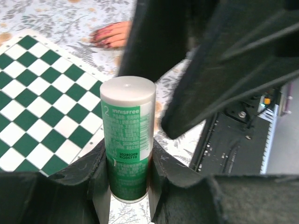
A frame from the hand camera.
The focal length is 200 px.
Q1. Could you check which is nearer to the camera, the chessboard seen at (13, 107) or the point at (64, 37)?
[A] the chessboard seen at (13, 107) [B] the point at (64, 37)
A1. [A]

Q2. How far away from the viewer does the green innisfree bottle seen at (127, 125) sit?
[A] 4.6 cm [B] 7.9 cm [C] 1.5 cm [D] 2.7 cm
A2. [B]

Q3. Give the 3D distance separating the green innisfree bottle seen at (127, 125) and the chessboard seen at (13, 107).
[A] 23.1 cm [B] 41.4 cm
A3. [B]

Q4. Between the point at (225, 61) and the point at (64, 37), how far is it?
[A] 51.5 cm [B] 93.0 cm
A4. [A]

